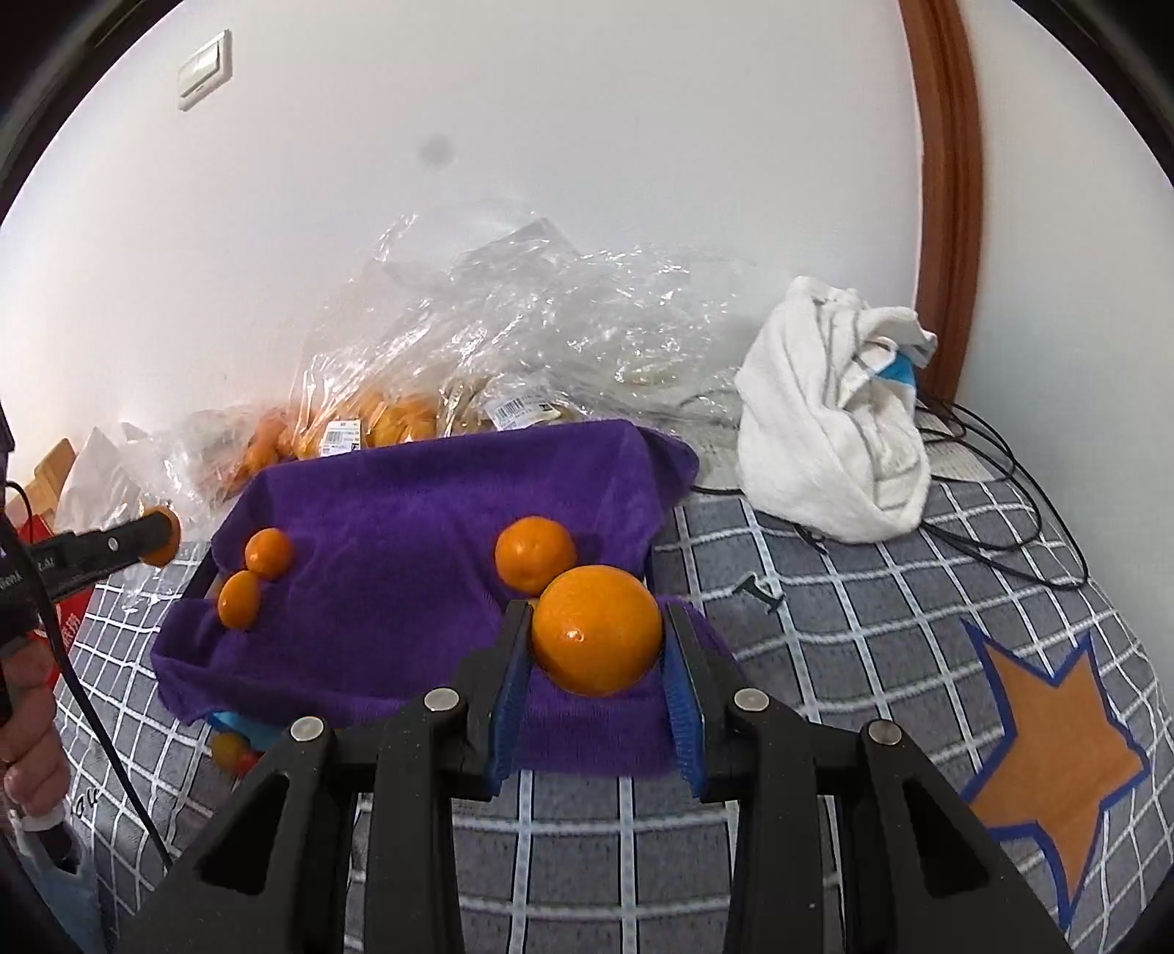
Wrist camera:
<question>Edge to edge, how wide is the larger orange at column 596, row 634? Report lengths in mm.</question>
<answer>The larger orange at column 596, row 634 has a width of 32 mm.</answer>
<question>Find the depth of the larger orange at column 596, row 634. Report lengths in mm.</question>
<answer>The distance from the camera to the larger orange at column 596, row 634 comes out to 102 mm.</answer>
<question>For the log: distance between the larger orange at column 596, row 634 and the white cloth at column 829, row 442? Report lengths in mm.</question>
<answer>The larger orange at column 596, row 634 and the white cloth at column 829, row 442 are 185 mm apart.</answer>
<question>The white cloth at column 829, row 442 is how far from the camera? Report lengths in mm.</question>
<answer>From the lens, the white cloth at column 829, row 442 is about 221 mm away.</answer>
